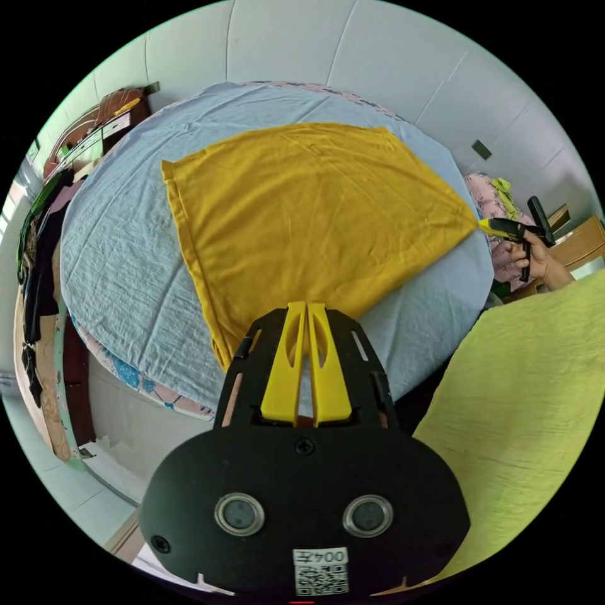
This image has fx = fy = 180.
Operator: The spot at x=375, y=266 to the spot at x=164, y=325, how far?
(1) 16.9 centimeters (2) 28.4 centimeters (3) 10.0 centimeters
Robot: 2
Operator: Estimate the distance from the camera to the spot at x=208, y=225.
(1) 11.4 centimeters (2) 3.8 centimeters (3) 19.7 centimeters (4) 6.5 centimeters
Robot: 3
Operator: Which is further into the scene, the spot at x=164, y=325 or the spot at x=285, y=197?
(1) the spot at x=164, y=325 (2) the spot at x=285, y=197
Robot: 2
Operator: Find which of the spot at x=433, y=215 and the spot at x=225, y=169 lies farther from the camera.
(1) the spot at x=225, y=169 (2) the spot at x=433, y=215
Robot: 2
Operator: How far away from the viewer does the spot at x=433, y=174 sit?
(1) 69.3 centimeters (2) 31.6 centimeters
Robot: 2
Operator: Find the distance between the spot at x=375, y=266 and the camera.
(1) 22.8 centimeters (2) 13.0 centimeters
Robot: 1
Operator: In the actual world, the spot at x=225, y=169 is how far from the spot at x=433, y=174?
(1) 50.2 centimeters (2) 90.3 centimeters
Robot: 1
